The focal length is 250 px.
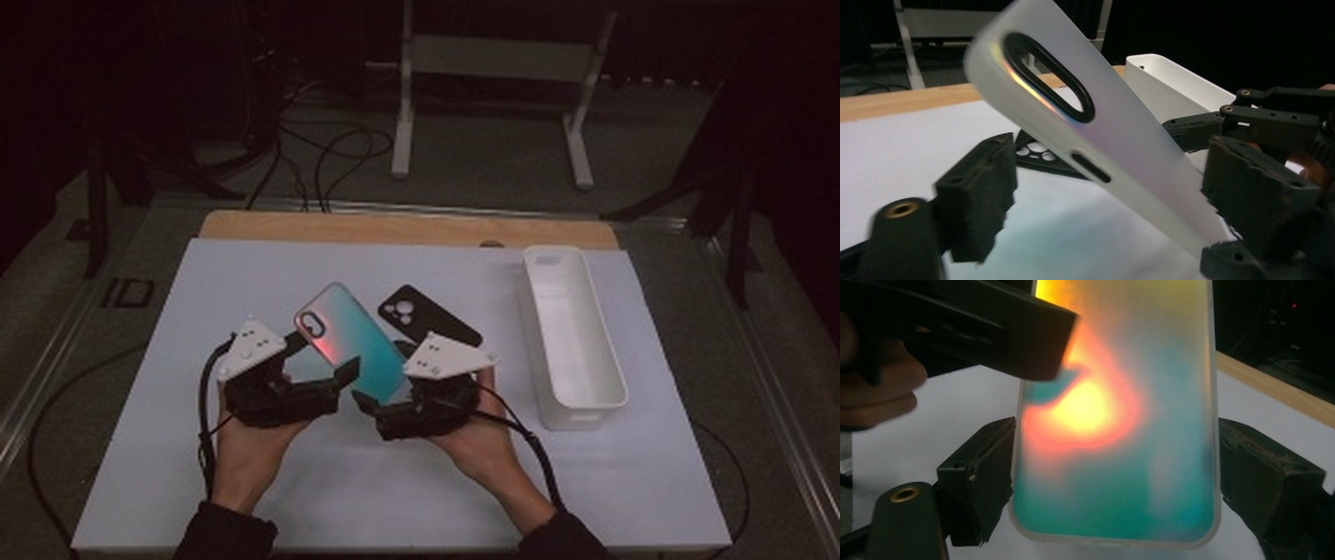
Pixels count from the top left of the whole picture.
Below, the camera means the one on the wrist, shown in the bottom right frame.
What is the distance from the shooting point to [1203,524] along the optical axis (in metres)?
0.076

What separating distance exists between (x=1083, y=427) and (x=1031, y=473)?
2.2cm

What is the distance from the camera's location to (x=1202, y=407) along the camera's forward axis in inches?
3.14

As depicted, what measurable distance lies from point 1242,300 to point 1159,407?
1.521 m

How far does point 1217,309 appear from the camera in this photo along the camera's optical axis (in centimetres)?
137.7

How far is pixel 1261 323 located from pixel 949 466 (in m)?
1.692

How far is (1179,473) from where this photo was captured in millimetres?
78

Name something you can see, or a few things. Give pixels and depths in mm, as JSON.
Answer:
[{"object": "case", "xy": [1115, 424], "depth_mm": 82}]

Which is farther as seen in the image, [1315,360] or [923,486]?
[1315,360]

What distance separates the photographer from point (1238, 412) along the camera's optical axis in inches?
13.33

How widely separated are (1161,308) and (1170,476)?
5.6 cm

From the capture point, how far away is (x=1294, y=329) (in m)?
1.657

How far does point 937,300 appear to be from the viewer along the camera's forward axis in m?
0.064

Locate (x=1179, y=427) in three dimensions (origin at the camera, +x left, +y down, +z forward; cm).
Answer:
(-2.9, 0.3, 7.9)

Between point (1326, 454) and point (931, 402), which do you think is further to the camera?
point (931, 402)

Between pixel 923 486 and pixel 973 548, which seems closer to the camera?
pixel 923 486

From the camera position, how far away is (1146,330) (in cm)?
8.5

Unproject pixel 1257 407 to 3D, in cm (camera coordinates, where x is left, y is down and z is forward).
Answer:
(-23.5, -1.6, 34.8)
